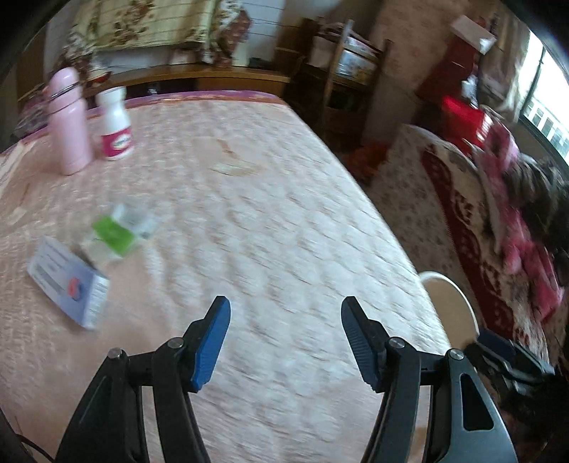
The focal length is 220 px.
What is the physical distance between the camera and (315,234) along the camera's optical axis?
0.242 meters

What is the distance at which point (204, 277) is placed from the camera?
0.588ft

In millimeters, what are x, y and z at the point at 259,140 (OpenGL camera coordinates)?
(-42, 180, -346)

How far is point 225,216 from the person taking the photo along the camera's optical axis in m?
0.226

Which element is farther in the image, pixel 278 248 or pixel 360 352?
pixel 278 248

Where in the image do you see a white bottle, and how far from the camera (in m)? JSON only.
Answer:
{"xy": [116, 125], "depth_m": 0.203}

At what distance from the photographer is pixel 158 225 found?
7.77 inches

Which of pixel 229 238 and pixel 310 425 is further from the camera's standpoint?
pixel 229 238

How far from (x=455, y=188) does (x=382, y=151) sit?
68.2 cm

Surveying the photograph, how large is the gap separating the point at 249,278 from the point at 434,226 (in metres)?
0.743

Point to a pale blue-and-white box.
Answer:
(68, 281)

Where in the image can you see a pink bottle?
(69,121)

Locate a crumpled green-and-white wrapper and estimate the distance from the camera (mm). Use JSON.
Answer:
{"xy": [117, 235], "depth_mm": 154}

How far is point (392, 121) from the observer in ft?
4.137

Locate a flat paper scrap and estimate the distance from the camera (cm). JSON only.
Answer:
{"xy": [235, 167], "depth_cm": 28.1}

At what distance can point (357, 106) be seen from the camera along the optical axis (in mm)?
1236

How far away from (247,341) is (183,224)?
13.2cm

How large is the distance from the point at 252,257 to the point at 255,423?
146 millimetres

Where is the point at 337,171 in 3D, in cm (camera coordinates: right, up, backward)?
(8.8, 12.2, -34.0)

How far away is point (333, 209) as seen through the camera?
0.904 ft

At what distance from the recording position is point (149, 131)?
0.302 m

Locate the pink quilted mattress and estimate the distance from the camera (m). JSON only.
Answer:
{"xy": [285, 214], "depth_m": 0.249}

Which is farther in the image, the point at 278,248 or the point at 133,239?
the point at 278,248
